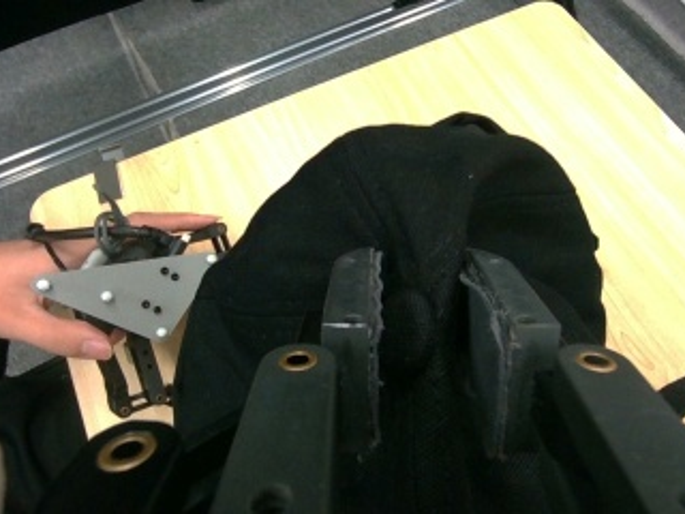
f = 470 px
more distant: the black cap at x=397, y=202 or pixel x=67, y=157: pixel x=67, y=157
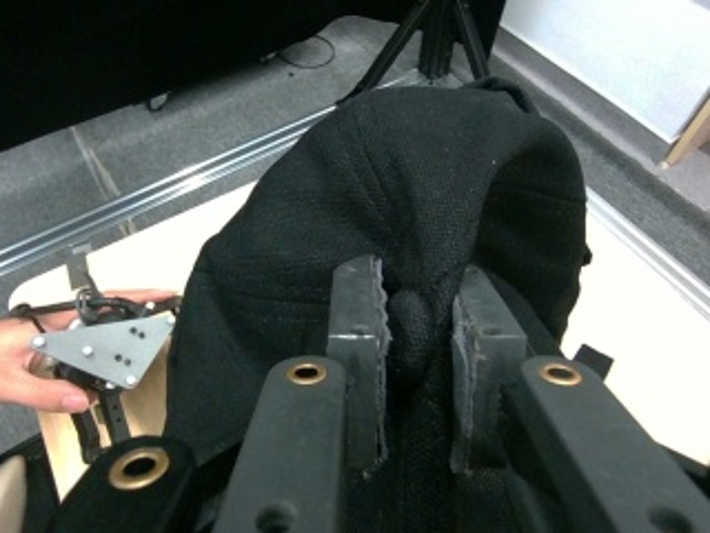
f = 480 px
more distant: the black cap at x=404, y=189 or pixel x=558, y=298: pixel x=558, y=298
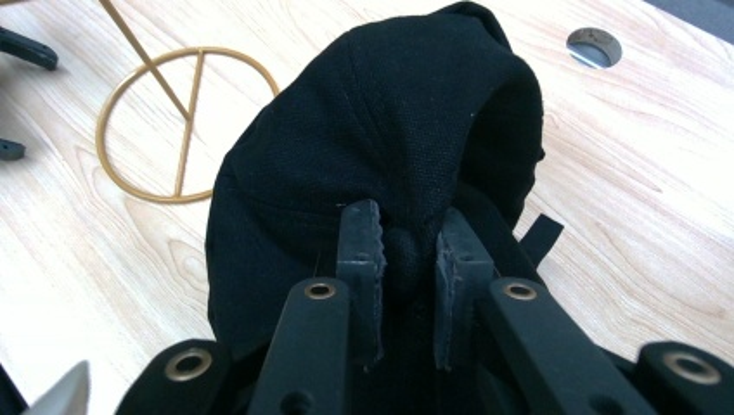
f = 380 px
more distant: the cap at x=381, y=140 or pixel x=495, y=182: pixel x=495, y=182
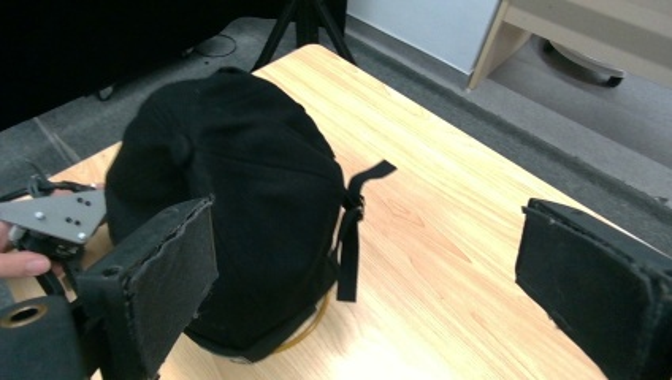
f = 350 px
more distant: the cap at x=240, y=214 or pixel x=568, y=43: pixel x=568, y=43
